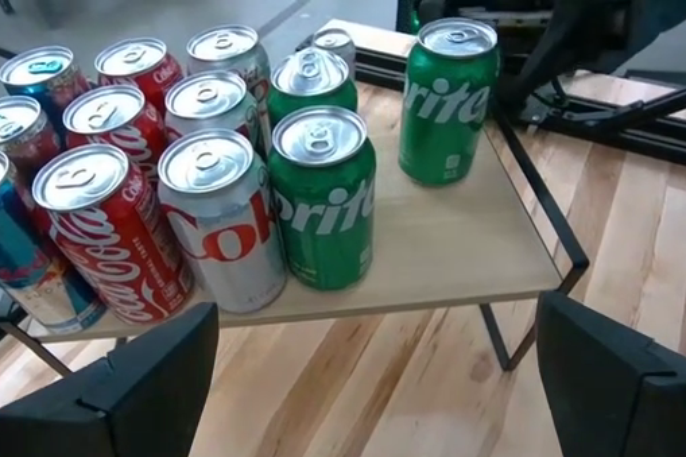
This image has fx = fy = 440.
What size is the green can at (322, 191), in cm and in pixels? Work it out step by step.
Physical span ~ 12.6 cm
Edge pixels: (322, 107), (322, 289)
Apparent span = 289 - 107 = 182 px
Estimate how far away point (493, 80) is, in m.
0.313
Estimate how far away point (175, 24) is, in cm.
292.2
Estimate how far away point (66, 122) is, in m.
0.284
